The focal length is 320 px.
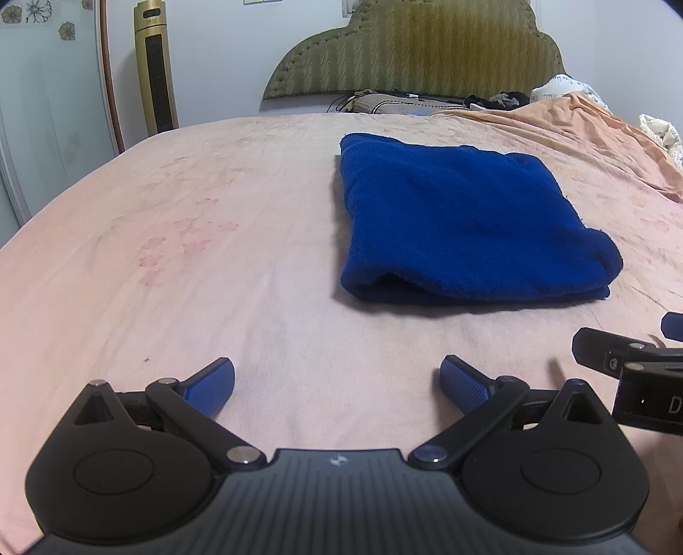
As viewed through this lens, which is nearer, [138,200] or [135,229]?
[135,229]

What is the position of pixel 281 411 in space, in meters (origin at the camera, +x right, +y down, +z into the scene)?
(-0.027, 0.058, 0.132)

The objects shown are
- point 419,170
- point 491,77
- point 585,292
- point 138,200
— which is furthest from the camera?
point 491,77

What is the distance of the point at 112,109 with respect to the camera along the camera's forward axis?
41.60 inches

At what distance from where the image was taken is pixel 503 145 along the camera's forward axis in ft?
1.660

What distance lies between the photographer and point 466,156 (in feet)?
0.920

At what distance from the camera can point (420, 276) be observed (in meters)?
0.163

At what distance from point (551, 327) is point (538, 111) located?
84.0 cm

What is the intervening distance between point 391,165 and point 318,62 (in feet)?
4.365

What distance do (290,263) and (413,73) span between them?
59.71 inches

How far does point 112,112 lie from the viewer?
3.487ft

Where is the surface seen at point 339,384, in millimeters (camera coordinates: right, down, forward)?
(-1, 48, 144)

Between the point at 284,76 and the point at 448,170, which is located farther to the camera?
the point at 284,76

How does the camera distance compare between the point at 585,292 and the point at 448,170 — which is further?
the point at 448,170

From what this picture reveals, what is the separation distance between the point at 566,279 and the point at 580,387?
0.128m

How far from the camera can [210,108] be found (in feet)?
4.097

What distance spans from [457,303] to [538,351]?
0.058 metres

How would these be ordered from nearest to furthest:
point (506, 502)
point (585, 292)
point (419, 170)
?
point (506, 502)
point (585, 292)
point (419, 170)

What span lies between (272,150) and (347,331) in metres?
0.351

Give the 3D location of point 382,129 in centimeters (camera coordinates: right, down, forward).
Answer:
(7.4, -27.8, 53.7)

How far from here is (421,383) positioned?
14.4 centimetres

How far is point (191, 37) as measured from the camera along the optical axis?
39.54 inches

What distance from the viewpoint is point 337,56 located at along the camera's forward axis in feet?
3.936
